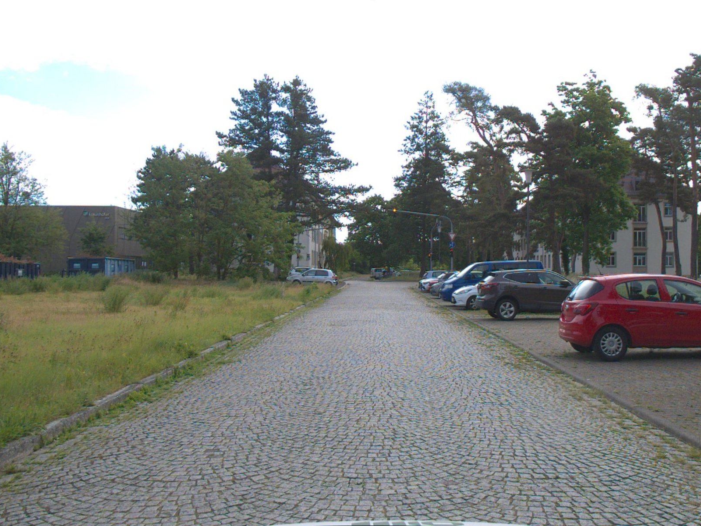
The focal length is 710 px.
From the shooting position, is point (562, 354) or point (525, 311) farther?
point (525, 311)

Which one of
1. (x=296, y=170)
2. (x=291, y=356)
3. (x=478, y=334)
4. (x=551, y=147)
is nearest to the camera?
(x=291, y=356)

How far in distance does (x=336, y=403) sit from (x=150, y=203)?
47305 millimetres

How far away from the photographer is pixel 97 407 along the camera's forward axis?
810 cm

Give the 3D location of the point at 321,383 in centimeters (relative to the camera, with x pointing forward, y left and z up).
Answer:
(978, 40, -159)

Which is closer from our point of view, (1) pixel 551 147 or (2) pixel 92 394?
(2) pixel 92 394

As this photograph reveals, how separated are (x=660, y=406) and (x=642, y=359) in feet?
15.1

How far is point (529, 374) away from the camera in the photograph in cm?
1081

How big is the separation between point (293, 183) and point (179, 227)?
75.8ft

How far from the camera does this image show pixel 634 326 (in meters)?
12.1

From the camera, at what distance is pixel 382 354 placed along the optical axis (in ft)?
42.5

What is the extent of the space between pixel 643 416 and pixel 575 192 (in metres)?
47.7

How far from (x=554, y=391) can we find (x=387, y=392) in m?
2.35

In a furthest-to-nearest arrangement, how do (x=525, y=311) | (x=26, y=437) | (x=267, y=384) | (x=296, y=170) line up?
(x=296, y=170) > (x=525, y=311) > (x=267, y=384) > (x=26, y=437)

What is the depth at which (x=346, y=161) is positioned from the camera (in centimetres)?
7885

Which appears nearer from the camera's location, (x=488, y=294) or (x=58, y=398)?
(x=58, y=398)

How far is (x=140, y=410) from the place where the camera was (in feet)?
28.7

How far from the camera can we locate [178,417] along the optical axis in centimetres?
788

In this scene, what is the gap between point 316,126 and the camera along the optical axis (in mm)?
74970

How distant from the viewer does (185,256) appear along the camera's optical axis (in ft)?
169

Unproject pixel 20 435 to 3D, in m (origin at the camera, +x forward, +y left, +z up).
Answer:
(6.49, 2.98, -1.48)

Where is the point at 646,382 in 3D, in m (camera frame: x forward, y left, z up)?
(10.05, -4.25, -1.64)

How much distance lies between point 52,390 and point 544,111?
6548cm
